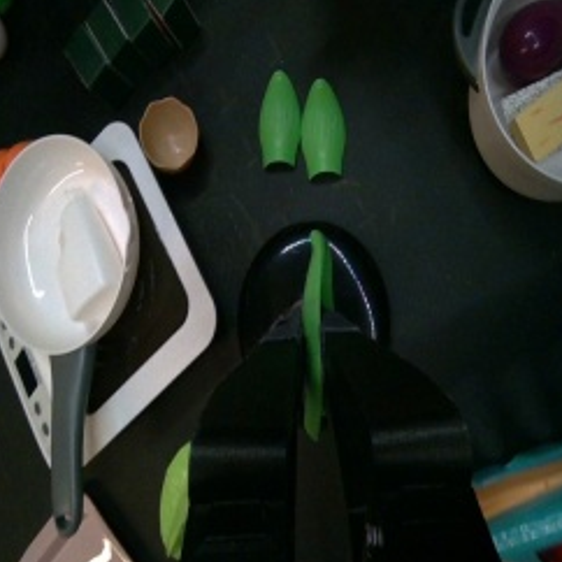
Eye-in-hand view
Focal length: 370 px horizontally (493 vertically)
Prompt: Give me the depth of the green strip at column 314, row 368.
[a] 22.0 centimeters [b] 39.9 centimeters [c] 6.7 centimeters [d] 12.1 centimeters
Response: [d] 12.1 centimeters

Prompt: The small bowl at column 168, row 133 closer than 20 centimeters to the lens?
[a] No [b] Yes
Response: [a] No

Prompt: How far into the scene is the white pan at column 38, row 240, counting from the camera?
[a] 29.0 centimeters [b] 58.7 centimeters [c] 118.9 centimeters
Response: [a] 29.0 centimeters

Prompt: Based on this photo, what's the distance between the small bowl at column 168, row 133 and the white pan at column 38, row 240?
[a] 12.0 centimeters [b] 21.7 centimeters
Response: [a] 12.0 centimeters

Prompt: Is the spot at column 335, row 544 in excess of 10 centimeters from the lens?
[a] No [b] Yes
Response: [b] Yes

